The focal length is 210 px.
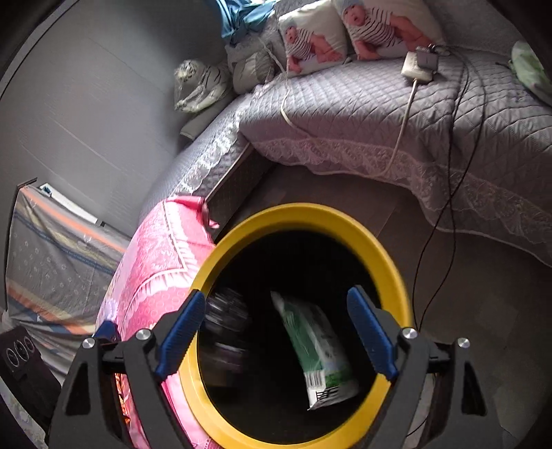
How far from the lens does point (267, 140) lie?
902 millimetres

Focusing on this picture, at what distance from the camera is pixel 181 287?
35.3 cm

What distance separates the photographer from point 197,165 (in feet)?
3.390

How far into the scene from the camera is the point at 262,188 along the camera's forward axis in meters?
1.290

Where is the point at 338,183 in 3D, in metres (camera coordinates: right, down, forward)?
(0.276, -0.225, 0.888)

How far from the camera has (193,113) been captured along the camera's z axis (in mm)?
1670

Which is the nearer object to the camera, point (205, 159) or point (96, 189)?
point (205, 159)

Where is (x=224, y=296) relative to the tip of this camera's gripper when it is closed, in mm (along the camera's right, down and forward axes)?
(-73, 50, 152)

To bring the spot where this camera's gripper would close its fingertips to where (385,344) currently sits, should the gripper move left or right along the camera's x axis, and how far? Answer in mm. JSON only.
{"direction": "right", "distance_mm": 41}

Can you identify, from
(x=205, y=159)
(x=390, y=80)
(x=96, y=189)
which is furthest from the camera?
(x=96, y=189)

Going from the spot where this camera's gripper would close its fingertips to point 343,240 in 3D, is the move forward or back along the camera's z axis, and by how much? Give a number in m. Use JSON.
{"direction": "forward", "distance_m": 0.043}

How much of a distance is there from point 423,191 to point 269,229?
15.51 inches

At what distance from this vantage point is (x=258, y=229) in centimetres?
25.3

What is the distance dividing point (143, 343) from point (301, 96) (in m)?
0.805

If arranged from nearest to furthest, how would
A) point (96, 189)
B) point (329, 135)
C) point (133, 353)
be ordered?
point (133, 353) < point (329, 135) < point (96, 189)

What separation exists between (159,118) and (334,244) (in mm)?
2064

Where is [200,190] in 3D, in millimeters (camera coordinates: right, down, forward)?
(-401, -234, 1055)

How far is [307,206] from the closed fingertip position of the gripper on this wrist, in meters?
0.106

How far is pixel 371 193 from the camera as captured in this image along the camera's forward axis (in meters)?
0.752

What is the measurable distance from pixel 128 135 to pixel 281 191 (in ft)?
5.098

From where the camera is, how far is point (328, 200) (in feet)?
2.907

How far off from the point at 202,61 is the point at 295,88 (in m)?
1.332

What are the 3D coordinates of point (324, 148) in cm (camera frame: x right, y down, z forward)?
(15.9, -28.3, 64.1)

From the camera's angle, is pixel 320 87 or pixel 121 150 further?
pixel 121 150

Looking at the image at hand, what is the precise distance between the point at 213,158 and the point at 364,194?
0.767 meters

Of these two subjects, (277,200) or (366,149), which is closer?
(366,149)

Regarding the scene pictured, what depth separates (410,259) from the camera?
21.15 inches
